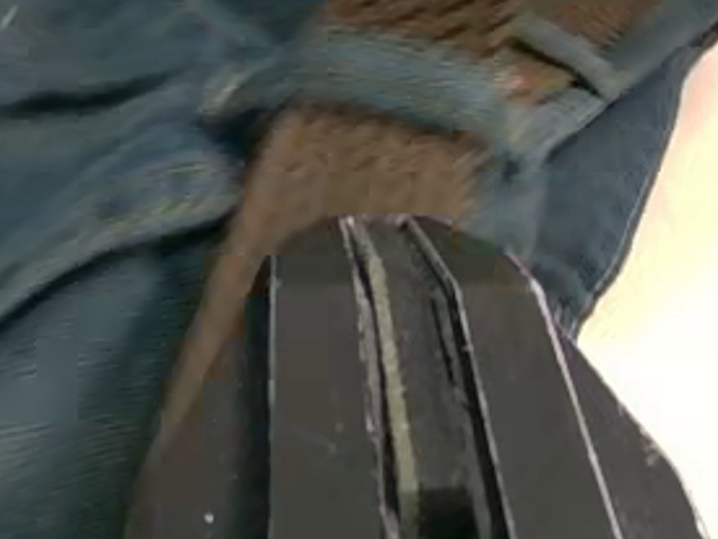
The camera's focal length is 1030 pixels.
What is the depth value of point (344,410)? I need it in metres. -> It's about 0.064 m away.
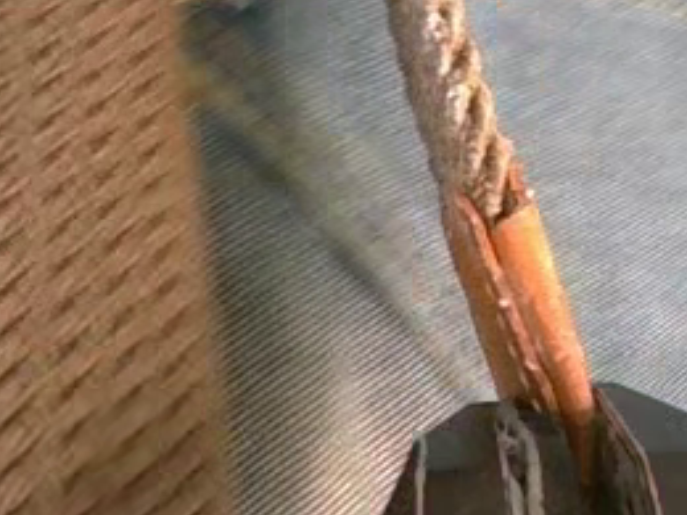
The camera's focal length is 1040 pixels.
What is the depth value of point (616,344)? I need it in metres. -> It's about 0.181 m away.
